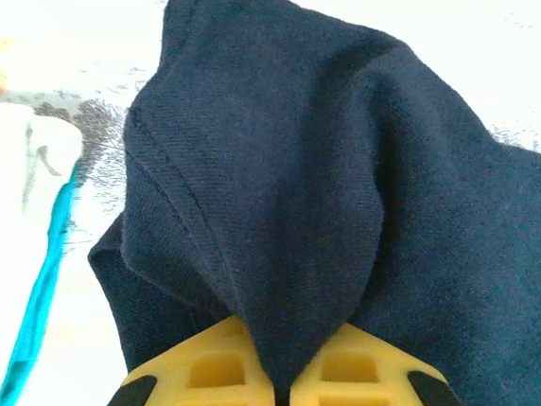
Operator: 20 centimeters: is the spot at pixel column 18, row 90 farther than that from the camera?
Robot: Yep
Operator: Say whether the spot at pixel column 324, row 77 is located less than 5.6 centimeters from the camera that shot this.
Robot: Nope
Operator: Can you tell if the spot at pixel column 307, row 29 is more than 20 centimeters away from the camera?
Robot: Nope
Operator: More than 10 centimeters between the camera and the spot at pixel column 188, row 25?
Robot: Nope
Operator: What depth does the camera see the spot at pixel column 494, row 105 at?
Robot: 33.0 centimeters
